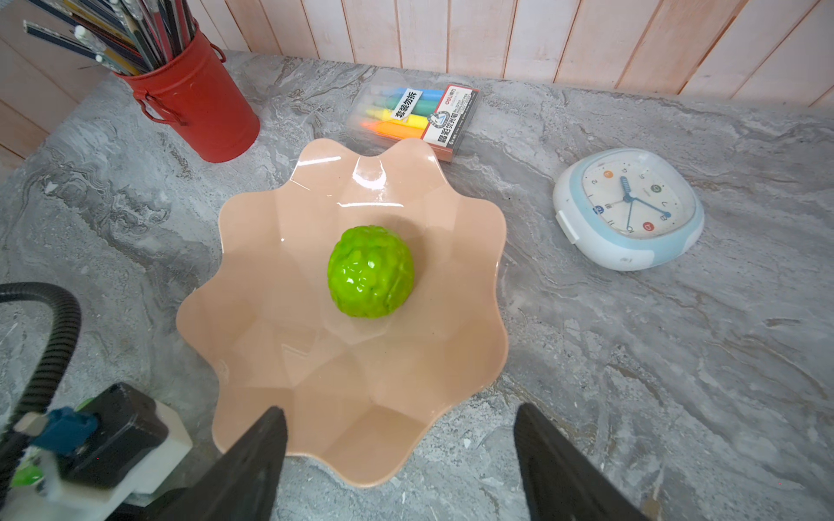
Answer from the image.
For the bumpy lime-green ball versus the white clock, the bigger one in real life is the white clock.
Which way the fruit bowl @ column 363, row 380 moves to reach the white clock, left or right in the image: right.
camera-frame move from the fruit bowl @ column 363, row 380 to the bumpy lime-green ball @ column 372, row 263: 0.009m right, 0.088m up and 0.022m back
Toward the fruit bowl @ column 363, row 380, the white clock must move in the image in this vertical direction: down.
